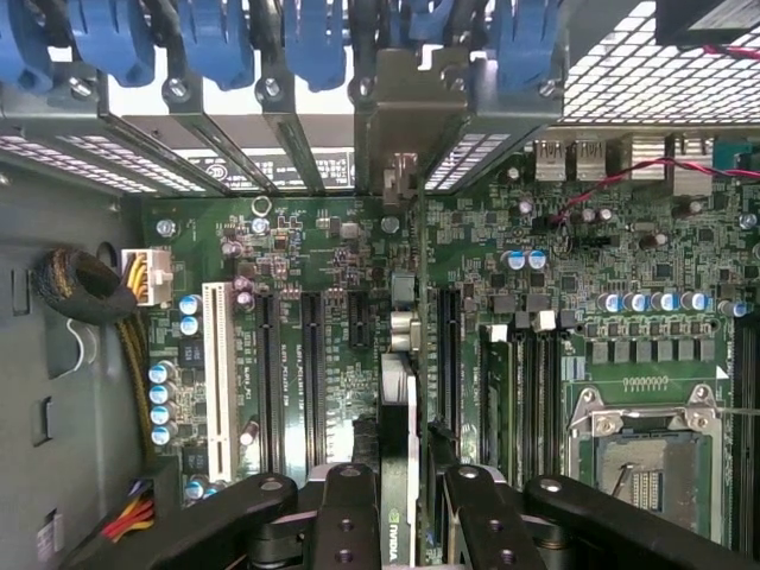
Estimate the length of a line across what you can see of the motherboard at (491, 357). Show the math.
Real size ≈ 27.7 cm
Endpoints: (149, 350), (737, 363)
Size in pixels = √((737 - 149)² + (363 - 350)²) = 588 px
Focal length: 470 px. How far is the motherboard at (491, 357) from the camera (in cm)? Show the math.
Depth = focal length · real size / size in pixels = 470 · 27.7 / 588 = 22.1 cm
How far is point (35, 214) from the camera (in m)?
0.148
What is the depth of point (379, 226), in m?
0.214
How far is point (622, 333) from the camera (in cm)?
22.0
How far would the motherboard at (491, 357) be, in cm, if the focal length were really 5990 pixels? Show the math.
Depth = focal length · real size / size in pixels = 5990 · 27.7 / 588 = 282.2 cm
